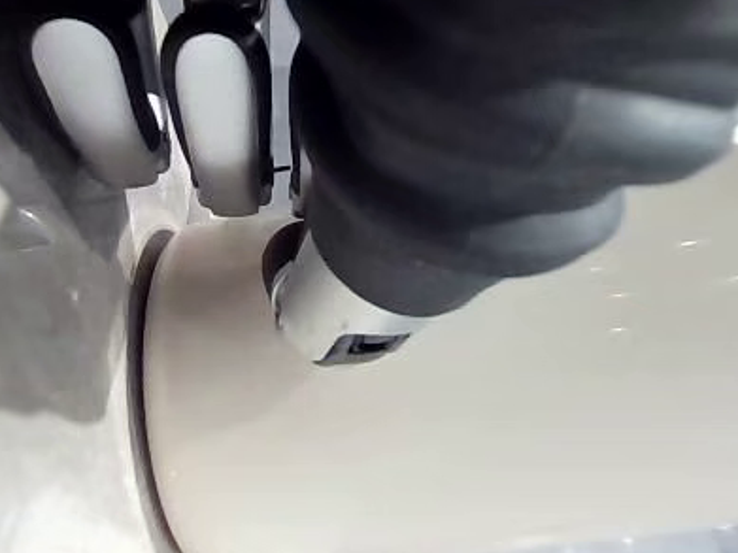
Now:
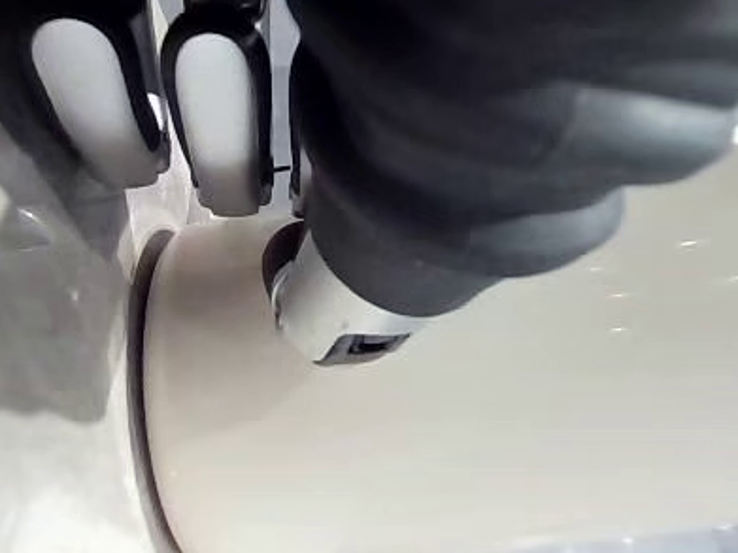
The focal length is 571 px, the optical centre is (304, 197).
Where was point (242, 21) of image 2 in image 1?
on the gripper
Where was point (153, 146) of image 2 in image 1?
on the gripper
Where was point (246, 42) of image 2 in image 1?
on the gripper
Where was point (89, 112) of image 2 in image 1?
moved
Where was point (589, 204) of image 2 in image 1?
on the gripper
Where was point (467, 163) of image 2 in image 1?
on the gripper
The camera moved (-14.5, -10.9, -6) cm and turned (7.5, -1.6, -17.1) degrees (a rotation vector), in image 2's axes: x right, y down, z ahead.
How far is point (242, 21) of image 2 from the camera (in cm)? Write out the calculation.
Same point in image 1: it moves with the camera, so can't triangulate
Depth by eye ≈ 9.3 cm
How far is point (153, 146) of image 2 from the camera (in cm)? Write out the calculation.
Same point in image 1: it moves with the camera, so can't triangulate
Depth by eye ≈ 10.7 cm
